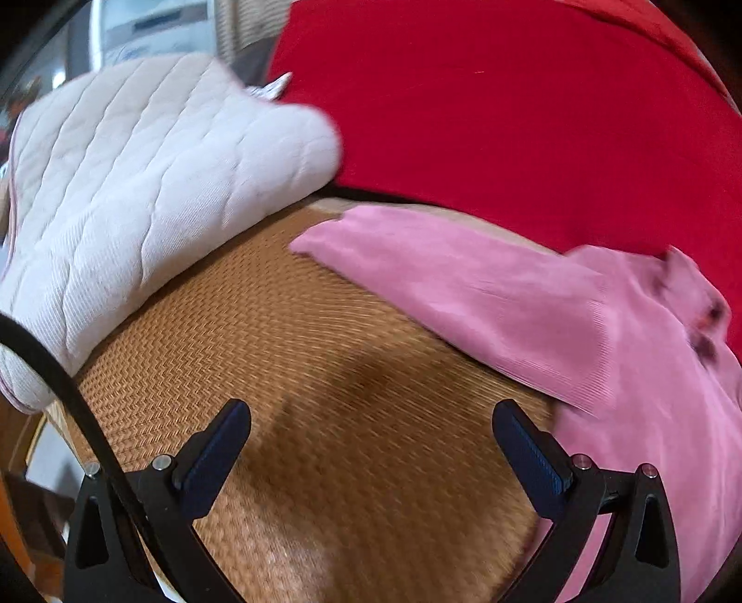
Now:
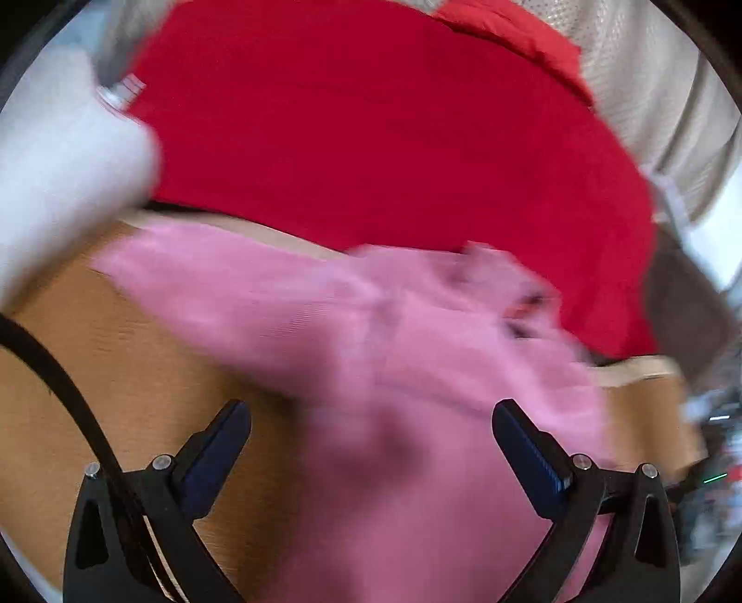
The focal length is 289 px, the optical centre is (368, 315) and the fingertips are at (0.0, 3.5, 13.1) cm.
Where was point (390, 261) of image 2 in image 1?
[606, 264]
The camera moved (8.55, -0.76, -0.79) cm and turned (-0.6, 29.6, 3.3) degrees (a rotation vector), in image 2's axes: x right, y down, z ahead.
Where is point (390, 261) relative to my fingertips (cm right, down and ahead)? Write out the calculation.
In image 1: (606, 264)
Lens distortion: too large to triangulate
Depth ≈ 35.5 cm
Right of the camera = (x - centre x) · depth / focal length = (390 - 368) · 35.5 / 289 = 2.7 cm
Down from the camera = (y - centre y) · depth / focal length = (261 - 315) · 35.5 / 289 = -6.6 cm
From the fingertips = (right, down, depth) - fingertips = (2.7, -6.6, 35.5) - (0.0, 3.5, 13.1) = (2.7, -10.1, 22.4) cm
Between the fingers? no
